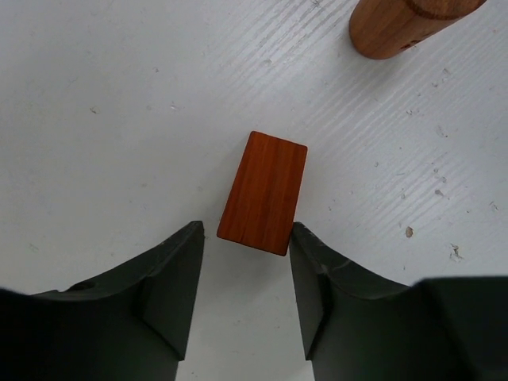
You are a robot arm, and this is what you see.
Relative to the photo, should the cylinder be pushed down or up so it arrives at the rectangular wood block at (258, 214)? Down.
To bring the cylinder to the rectangular wood block at (258, 214), is the motion to the right or to the left in the image? Left.
